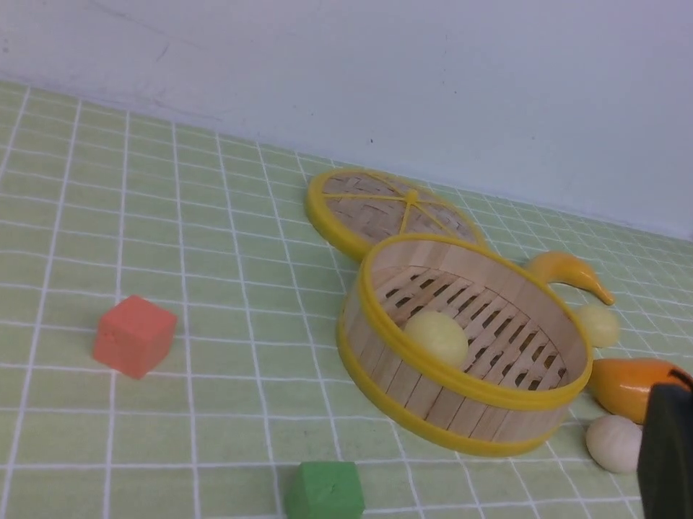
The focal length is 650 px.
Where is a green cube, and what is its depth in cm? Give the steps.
Position in the image: (323, 496)
Edges: (287, 490), (361, 490)
Apparent size = 361 − 287 = 74 px
Real size ≈ 4.6 cm
Depth = focal length × real size / apparent size = 650 × 4.6 / 74 = 40.4 cm
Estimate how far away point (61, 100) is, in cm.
70.0
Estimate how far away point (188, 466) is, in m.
0.401
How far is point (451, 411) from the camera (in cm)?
48.9
